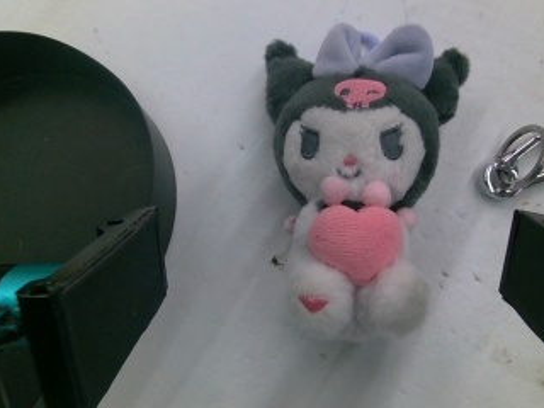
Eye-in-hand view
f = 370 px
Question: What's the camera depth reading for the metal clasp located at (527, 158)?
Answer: The camera is 0.168 metres from the metal clasp located at (527, 158).

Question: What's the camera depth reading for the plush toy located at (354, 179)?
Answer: The camera is 0.124 metres from the plush toy located at (354, 179).

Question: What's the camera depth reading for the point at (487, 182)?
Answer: The camera is 0.162 metres from the point at (487, 182).

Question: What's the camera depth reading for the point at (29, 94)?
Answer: The camera is 0.201 metres from the point at (29, 94).

